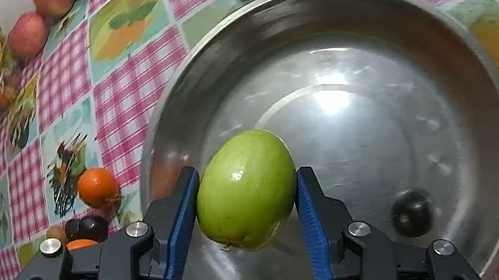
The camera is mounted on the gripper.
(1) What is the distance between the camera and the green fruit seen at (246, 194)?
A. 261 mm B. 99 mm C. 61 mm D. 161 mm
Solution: B
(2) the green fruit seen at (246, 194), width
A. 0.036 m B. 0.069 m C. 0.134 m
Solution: A
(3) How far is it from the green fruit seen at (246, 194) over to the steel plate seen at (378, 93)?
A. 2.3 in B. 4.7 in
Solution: B
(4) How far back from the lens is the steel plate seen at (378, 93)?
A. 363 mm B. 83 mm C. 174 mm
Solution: C
